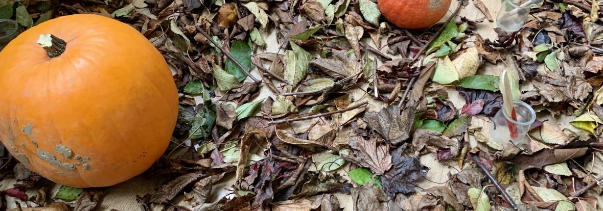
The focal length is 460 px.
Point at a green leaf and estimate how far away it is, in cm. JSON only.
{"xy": [296, 64], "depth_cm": 77.7}
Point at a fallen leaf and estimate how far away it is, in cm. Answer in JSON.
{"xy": [370, 154], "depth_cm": 68.2}
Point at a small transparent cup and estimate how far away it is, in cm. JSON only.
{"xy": [516, 126], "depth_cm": 68.6}
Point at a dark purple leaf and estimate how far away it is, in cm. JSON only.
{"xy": [402, 174], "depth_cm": 66.5}
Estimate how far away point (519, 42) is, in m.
0.814
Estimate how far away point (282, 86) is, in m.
0.776
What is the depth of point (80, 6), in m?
0.860
